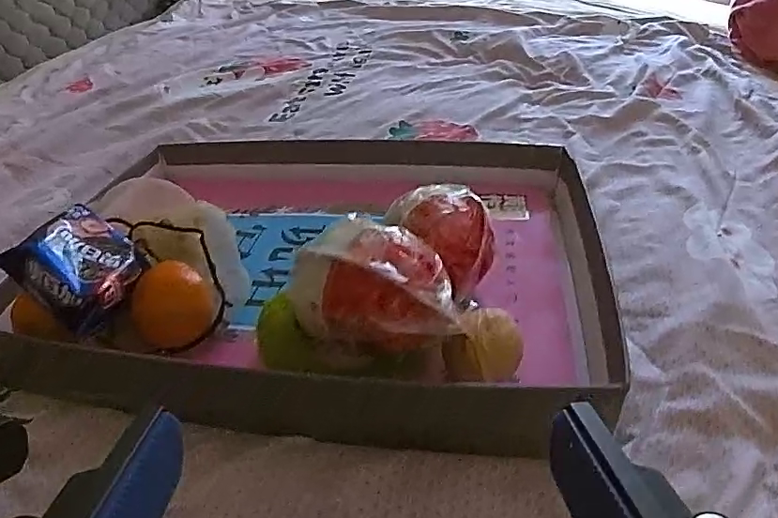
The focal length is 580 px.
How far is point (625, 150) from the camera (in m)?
0.44
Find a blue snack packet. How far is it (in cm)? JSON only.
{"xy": [75, 265], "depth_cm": 23.7}
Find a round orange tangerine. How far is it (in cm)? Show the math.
Location: (175, 307)
Endpoints: (141, 275), (202, 336)
Span in pixels = √((202 - 141)² + (336 - 275)²) = 86 px
Physical span ≈ 3.9 cm
Distance = focal length × physical span / span in pixels = 580 × 3.9 / 86 = 26.3 cm
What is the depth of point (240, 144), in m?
0.41
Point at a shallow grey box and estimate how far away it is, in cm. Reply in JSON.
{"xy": [446, 417], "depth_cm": 19.8}
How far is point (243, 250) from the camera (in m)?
0.33
